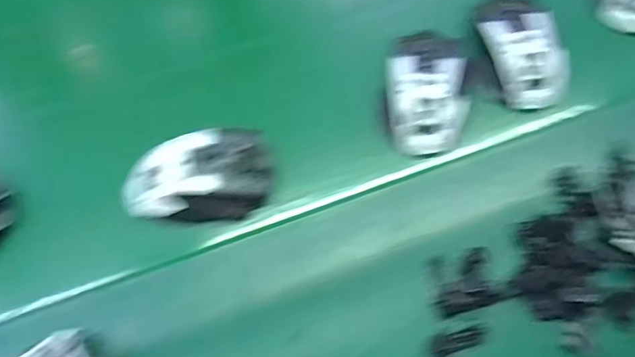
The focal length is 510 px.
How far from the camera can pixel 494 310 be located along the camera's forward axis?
36.1cm

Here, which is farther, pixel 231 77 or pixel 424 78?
pixel 231 77

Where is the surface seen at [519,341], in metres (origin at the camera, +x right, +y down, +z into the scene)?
(0.145, 0.117, 0.350)

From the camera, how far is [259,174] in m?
0.42

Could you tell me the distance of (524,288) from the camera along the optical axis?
361 mm

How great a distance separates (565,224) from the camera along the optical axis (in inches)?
14.64

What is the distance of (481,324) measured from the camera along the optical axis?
0.36m

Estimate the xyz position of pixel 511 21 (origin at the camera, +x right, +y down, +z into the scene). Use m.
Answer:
(0.165, -0.133, 0.421)

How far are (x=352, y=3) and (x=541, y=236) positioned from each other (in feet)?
2.00

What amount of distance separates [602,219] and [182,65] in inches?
27.93

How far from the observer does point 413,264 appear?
15.15 inches

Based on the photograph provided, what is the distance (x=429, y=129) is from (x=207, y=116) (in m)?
0.59

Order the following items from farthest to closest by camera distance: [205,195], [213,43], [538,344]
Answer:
[213,43]
[205,195]
[538,344]

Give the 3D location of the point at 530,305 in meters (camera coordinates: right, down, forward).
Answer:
(0.156, 0.093, 0.356)

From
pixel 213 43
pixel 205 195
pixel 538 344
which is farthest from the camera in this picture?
pixel 213 43

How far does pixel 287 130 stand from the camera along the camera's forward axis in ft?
3.06

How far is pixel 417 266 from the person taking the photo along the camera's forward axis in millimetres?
384

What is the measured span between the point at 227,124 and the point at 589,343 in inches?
28.27

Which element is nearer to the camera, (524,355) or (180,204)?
(524,355)

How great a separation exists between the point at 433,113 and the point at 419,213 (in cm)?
8.6

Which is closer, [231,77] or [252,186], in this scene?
[252,186]

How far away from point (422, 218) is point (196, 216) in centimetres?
17.9

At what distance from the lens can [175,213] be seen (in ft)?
1.37
